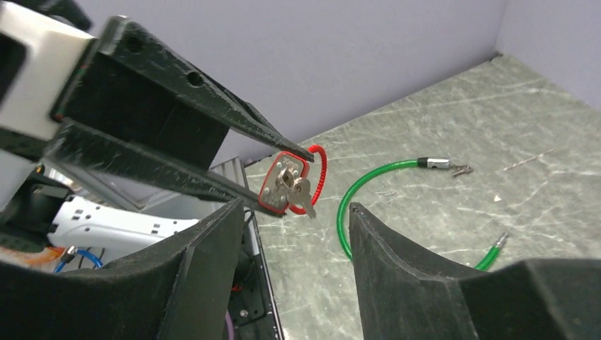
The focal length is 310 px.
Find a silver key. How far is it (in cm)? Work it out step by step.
Pixel: (299, 196)
Endpoints: (288, 201), (311, 197)
Apparent size = sqrt((311 - 288)^2 + (201 - 197)^2) = 23 px
True size ≈ 1.3 cm
Depth = focal length * true size / apparent size = 310 * 1.3 / 23 = 17.5 cm
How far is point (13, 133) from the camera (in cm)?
15.4
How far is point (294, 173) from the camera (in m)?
0.169
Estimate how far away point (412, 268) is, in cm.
6.9
